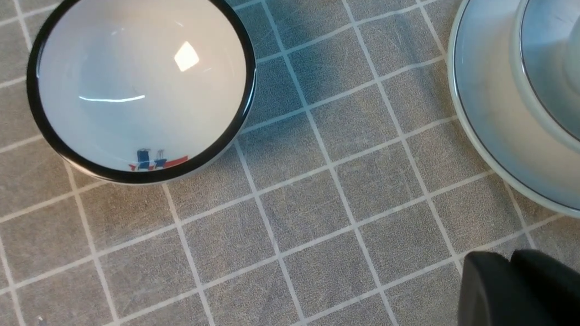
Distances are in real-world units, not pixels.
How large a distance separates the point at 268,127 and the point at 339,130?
0.04 metres

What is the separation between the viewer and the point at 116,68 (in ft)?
0.93

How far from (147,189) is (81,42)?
88 mm

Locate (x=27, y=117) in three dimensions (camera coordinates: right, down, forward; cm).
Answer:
(-15.5, -2.7, 30.2)

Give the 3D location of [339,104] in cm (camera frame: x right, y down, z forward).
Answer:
(3.1, -3.7, 30.9)

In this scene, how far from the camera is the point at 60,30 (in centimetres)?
26.0

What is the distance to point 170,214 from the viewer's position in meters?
0.29

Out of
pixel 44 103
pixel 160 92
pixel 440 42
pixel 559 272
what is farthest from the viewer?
pixel 440 42

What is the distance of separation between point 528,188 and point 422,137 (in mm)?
68

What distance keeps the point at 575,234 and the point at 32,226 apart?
31.9 centimetres

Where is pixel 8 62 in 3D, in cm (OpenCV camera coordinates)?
(-16.9, -6.1, 30.8)

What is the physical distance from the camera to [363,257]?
0.956 ft

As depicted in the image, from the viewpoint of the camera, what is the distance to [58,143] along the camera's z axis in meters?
0.25

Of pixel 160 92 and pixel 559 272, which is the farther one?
pixel 160 92

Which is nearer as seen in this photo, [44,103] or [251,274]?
[44,103]

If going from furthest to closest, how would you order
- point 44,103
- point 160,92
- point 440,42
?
point 440,42 → point 160,92 → point 44,103

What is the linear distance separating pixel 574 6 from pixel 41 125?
0.31 meters

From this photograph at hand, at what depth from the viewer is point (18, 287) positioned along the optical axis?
0.934ft

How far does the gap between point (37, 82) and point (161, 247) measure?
0.356 feet

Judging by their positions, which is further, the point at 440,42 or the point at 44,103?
the point at 440,42

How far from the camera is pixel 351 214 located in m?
0.30

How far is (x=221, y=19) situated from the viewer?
263 millimetres

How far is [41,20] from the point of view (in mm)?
314
